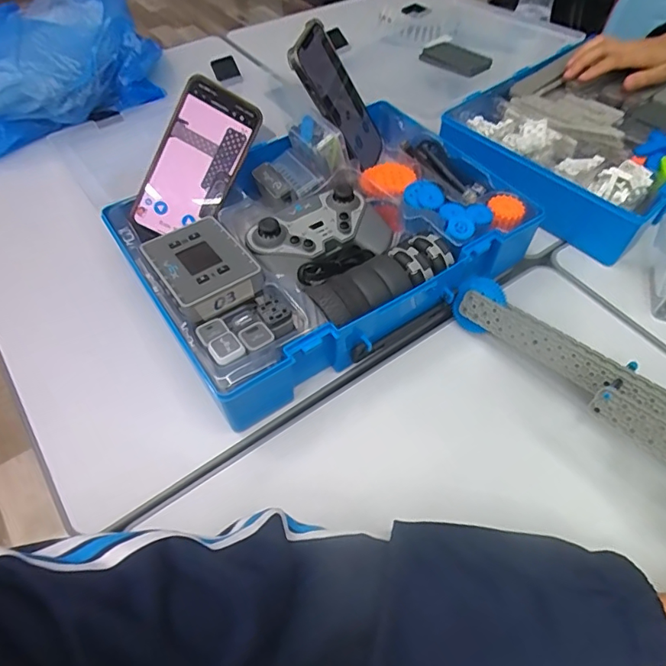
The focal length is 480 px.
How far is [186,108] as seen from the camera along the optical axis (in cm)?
45.2

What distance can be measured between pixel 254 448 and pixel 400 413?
0.423ft

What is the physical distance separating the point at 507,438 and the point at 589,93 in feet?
1.647

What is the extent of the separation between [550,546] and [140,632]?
25.0 cm

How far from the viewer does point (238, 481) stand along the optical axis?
385 millimetres

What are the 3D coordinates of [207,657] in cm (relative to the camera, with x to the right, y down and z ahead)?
(-6.2, 16.0, 23.4)

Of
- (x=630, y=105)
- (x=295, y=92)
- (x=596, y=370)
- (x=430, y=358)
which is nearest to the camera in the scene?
(x=596, y=370)

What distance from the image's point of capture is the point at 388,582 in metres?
0.289

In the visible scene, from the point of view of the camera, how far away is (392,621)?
0.274m

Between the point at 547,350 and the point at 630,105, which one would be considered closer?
the point at 547,350

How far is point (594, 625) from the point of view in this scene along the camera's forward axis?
0.272m

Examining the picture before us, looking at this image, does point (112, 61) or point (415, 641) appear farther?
point (112, 61)

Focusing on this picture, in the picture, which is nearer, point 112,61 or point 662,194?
point 662,194

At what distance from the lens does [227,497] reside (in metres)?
0.378

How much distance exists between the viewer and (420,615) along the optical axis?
27.6cm

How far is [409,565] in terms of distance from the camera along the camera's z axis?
29.9 centimetres

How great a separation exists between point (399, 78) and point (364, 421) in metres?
0.654

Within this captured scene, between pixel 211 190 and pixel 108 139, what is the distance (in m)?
0.292

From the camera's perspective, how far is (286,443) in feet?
1.322

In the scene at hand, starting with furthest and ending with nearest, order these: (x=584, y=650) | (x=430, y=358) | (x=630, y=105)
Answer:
(x=630, y=105)
(x=430, y=358)
(x=584, y=650)

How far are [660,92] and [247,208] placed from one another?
1.856 feet

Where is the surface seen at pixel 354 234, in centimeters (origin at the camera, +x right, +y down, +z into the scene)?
(2.2, -9.9, 48.1)

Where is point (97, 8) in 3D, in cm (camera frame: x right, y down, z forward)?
(-31.5, -43.5, 63.7)
